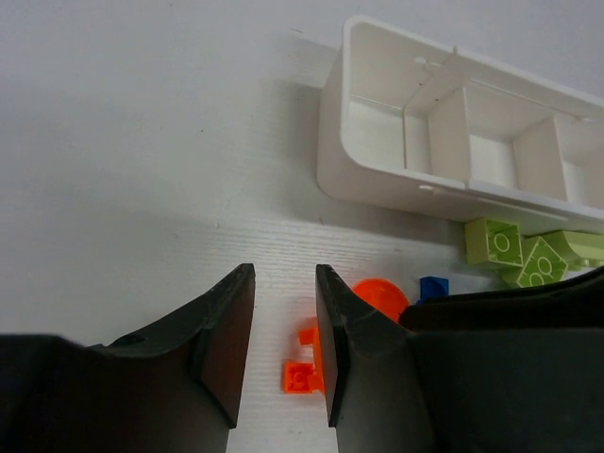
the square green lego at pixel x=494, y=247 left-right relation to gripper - Right.
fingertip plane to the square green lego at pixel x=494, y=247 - 6.8 centimetres.
